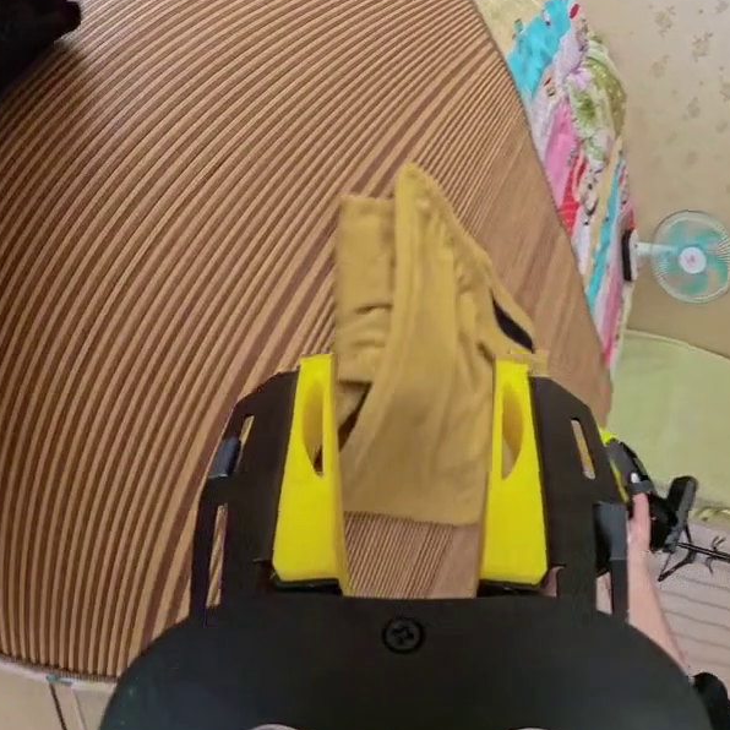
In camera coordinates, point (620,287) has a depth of 114 centimeters.
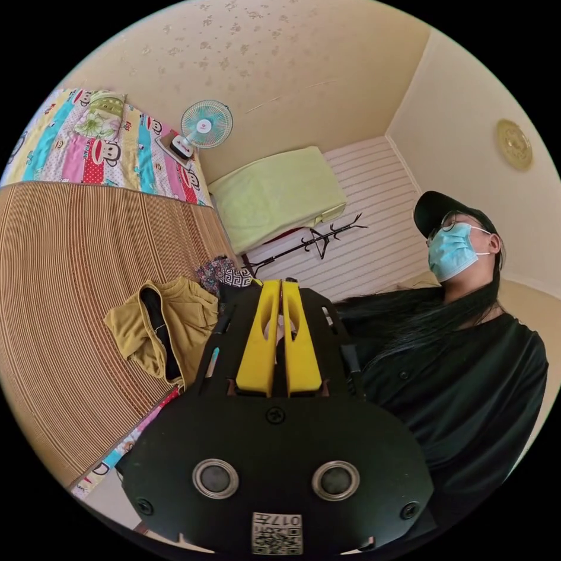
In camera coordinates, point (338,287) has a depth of 266 centimeters.
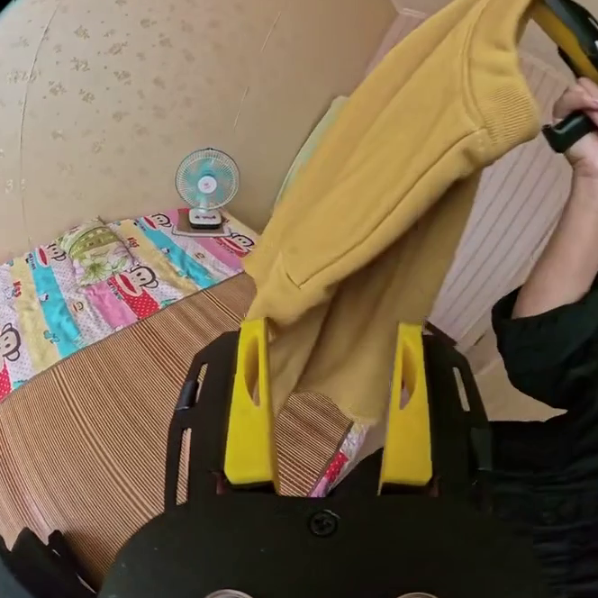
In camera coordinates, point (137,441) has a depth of 60 centimeters.
